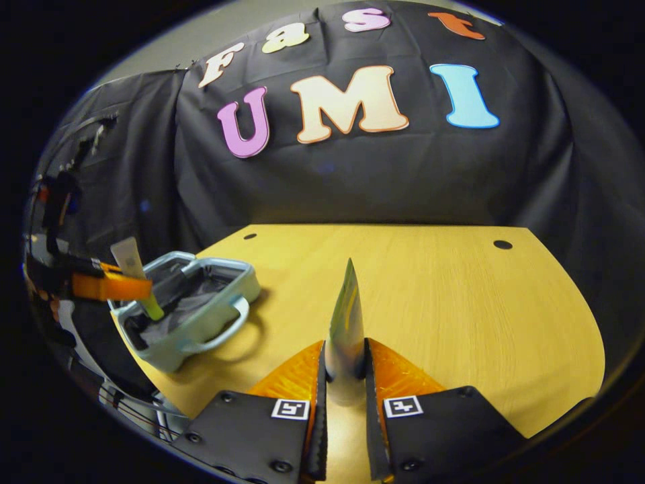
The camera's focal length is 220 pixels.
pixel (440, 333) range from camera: 266 mm
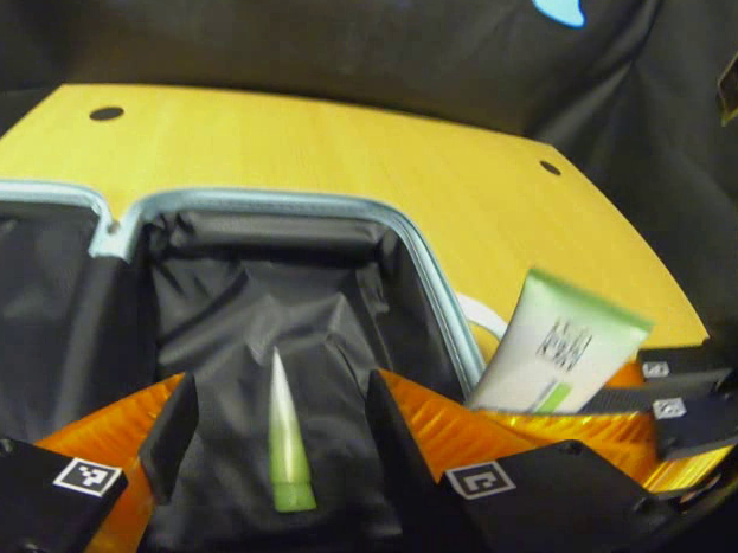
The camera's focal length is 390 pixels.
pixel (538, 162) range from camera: 717 mm
